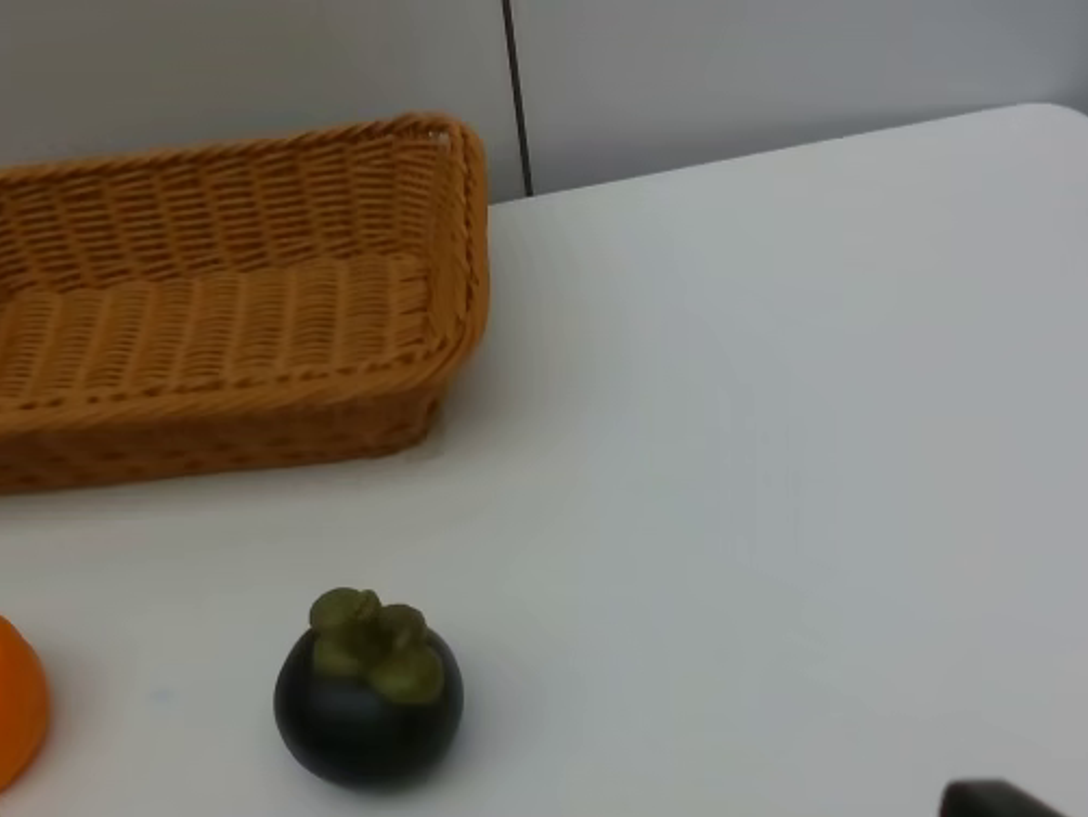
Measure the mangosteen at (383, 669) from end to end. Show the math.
Actual span ≈ 6.0 cm
Opposite edges: (329, 779), (413, 610)
Span in the image = √((413 - 329)² + (779 - 610)²) = 189 px
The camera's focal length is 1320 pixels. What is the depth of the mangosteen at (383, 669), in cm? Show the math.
Depth = focal length · actual span / span in the image = 1320 · 6.0 / 189 = 41.9 cm
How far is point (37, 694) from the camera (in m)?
0.469
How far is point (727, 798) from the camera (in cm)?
42.5
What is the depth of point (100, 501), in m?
0.563
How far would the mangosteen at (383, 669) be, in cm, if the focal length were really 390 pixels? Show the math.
Depth = focal length · actual span / span in the image = 390 · 6.0 / 189 = 12.4 cm
